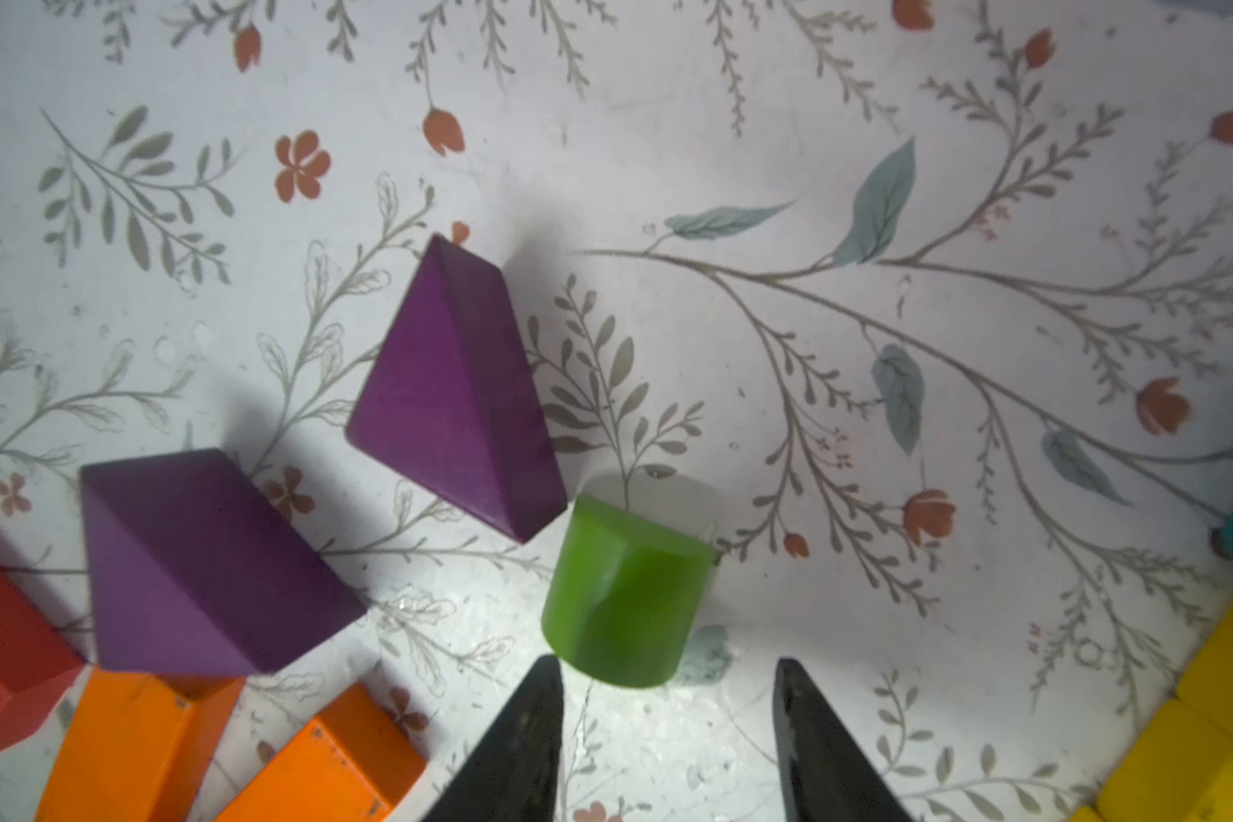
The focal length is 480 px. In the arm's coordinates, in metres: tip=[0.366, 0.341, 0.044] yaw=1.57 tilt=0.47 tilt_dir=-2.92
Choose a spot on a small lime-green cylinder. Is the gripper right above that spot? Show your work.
Small lime-green cylinder: pixel (624, 591)
Where the gripper would land: (675, 664)
Offset right in the picture ≈ -0.010 m
Offset up in the picture ≈ 0.017 m
Picture right, in the arm's axes = (cos(yaw), sin(yaw)) = (cos(1.57), sin(1.57)) = (0.001, 1.000)
Picture up, in the arm's axes = (-sin(yaw), cos(yaw)) = (-1.000, 0.001)
Move = offset right × picture right + offset up × picture up = -0.010 × (0.001, 1.000) + 0.017 × (-1.000, 0.001) = (-0.017, -0.010) m
New position = tip + move = (0.366, 0.341) + (-0.017, -0.010) = (0.349, 0.331) m
Length of the move = √((-0.017)² + (-0.010)²) = 0.01972 m
Lined up (within 0.02 m)? 0.01972 < 0.02, so yes
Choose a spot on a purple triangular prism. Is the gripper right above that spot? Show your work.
Purple triangular prism: pixel (206, 569)
Where the gripper would land: (675, 664)
Offset right in the picture ≈ -0.104 m
Offset up in the picture ≈ 0.018 m
Picture right, in the arm's axes = (cos(yaw), sin(yaw)) = (cos(1.57), sin(1.57)) = (0.001, 1.000)
Picture up, in the arm's axes = (-sin(yaw), cos(yaw)) = (-1.000, 0.001)
Move = offset right × picture right + offset up × picture up = -0.104 × (0.001, 1.000) + 0.018 × (-1.000, 0.001) = (-0.018, -0.104) m
New position = tip + move = (0.366, 0.341) + (-0.018, -0.104) = (0.348, 0.237) m
Length of the move = √((-0.018)² + (-0.104)²) = 0.106 m
Lined up (within 0.02 m)? 0.106 ≥ 0.02, so no
